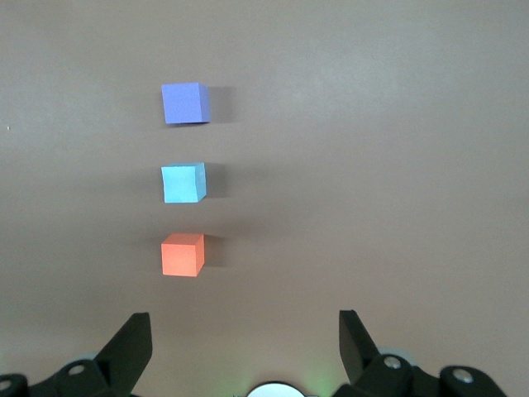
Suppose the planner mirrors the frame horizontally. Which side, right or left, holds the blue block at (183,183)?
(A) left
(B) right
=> (B)
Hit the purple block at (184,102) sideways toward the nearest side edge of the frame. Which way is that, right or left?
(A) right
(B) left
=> (B)
